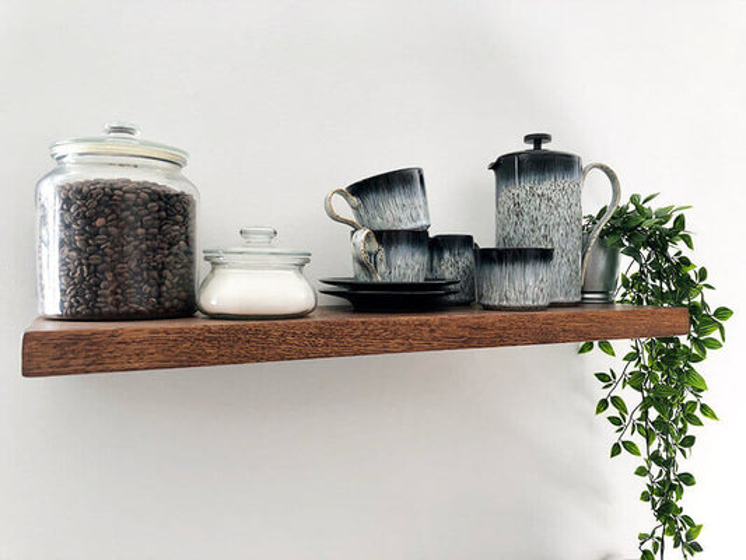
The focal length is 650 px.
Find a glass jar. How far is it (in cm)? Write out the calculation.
Position in the image: (116, 230)
Edges: (116, 123), (116, 318)
Size in the image = 318 - 123 = 195 px
True size ≈ 21.3 cm
Depth = focal length * true size / size in the image = 650 * 21.3 / 195 = 71.0 cm
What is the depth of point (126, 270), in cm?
70.9
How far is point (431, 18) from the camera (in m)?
1.088
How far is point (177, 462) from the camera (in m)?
0.929
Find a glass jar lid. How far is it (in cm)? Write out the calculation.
Position in the image: (119, 146)
Edges: (52, 144), (188, 154)
Size in the image = sqrt((188 - 52)^2 + (154 - 144)^2) = 136 px
True size ≈ 15.4 cm
Depth = focal length * true size / size in the image = 650 * 15.4 / 136 = 73.6 cm
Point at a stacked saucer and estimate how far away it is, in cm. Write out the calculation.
Position in the image: (392, 294)
Edges: (321, 291), (455, 293)
Size in the image = sqrt((455 - 321)^2 + (293 - 291)^2) = 134 px
True size ≈ 17.3 cm
Depth = focal length * true size / size in the image = 650 * 17.3 / 134 = 83.9 cm
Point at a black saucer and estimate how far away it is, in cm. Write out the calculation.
Position in the image: (391, 284)
Edges: (319, 280), (455, 284)
Size in the image = sqrt((455 - 319)^2 + (284 - 280)^2) = 136 px
True size ≈ 17.5 cm
Depth = focal length * true size / size in the image = 650 * 17.5 / 136 = 83.6 cm
